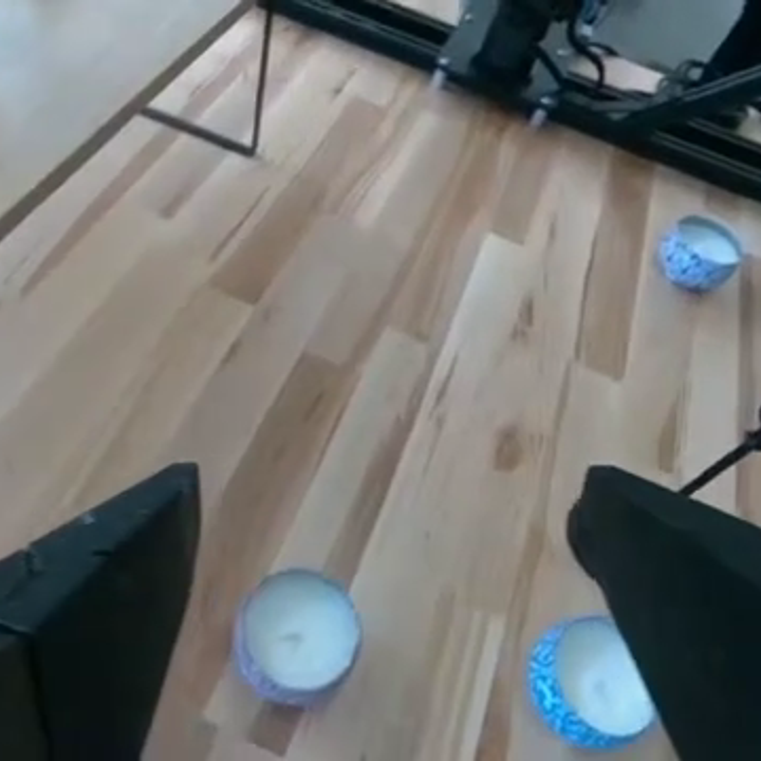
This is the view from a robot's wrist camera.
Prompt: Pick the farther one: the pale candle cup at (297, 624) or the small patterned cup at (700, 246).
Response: That's the small patterned cup.

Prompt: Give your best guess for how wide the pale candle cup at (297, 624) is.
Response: Around 0.063 m across.

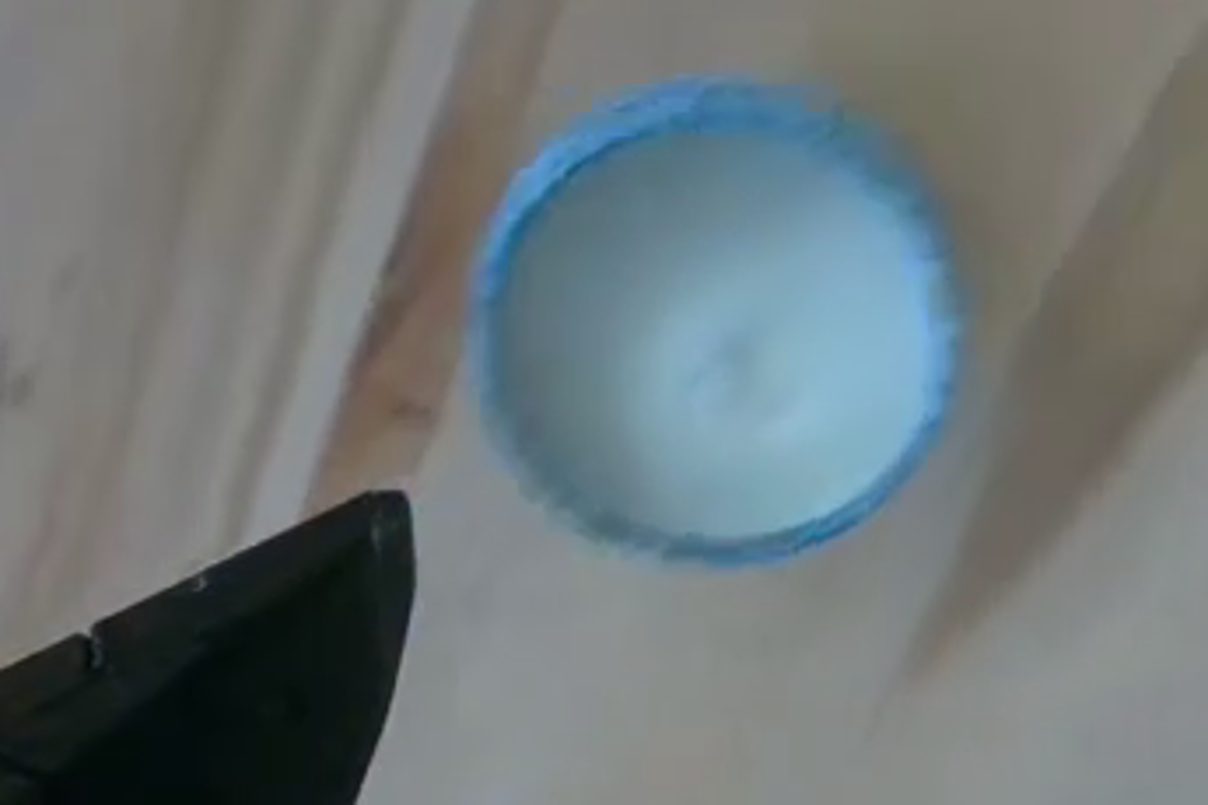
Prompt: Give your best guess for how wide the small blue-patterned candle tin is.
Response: Around 0.065 m across.

